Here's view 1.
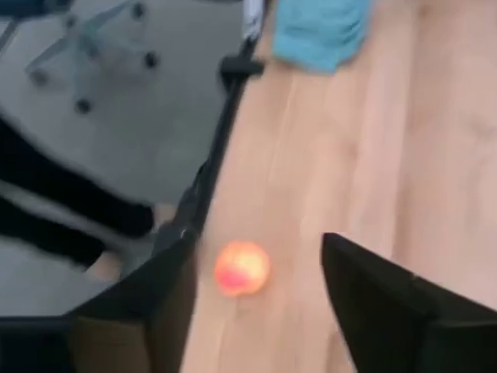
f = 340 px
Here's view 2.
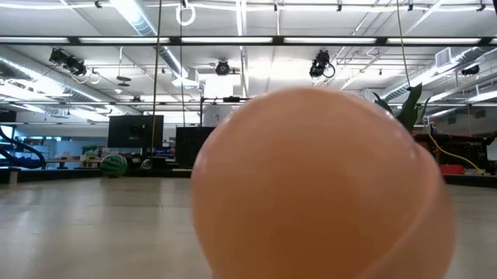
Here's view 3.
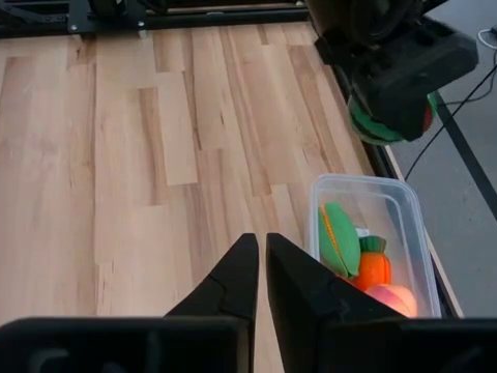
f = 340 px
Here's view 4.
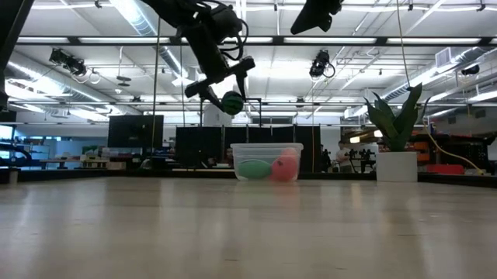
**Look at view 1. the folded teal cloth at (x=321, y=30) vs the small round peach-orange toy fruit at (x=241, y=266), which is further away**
The folded teal cloth.

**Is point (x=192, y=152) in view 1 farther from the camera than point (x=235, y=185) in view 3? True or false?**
True.

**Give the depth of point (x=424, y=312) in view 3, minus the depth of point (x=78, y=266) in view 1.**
-783 mm.

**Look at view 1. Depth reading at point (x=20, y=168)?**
Roughly 806 mm.

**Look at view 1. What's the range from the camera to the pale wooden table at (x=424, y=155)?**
Roughly 365 mm.

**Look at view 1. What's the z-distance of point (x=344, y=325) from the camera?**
Roughly 92 mm.

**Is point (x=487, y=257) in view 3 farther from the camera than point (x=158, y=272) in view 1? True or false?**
True.

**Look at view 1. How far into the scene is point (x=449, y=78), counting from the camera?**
Roughly 395 mm.

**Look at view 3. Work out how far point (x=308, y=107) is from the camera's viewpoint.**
Roughly 541 mm.

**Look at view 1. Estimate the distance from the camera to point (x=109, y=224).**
Roughly 1112 mm.

